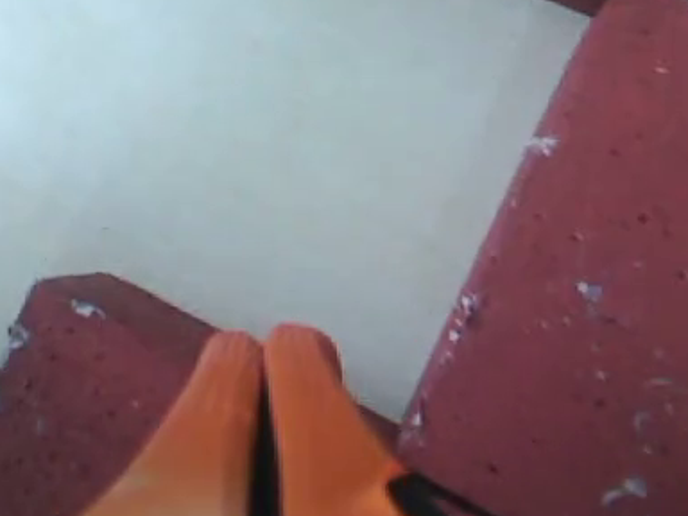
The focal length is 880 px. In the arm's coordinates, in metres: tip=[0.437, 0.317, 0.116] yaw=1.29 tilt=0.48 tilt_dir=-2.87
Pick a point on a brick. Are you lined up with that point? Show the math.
Brick: at (629, 395)
Going straight down, the gripper lands at: (382, 298)
Offset right in the image: about 0.058 m
Offset up in the image: about -0.012 m
Image right, in the arm's axes = (cos(yaw), sin(yaw)) = (cos(1.29), sin(1.29)) = (0.277, 0.961)
Image up, in the arm's axes = (-sin(yaw), cos(yaw)) = (-0.961, 0.277)
Move = offset right * image right + offset up * image up = 0.058 * (0.277, 0.961) + (-0.012) * (-0.961, 0.277) = (0.028, 0.052) m
New position = tip + move = (0.437, 0.317) + (0.028, 0.052) = (0.465, 0.369) m
Distance to move = sqrt(0.028^2 + 0.052^2) = 0.059 m
Lined up (within 0.02 m)? 0.059 >= 0.02, so no
